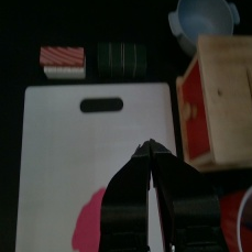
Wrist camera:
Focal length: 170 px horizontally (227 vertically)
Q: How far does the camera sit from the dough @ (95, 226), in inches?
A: 11.7 in.
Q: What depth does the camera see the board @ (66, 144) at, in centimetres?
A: 32.2 cm.
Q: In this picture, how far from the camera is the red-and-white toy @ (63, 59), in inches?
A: 13.1 in.
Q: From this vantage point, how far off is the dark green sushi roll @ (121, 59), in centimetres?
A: 35.0 cm.
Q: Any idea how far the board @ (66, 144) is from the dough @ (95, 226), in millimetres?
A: 123 mm.
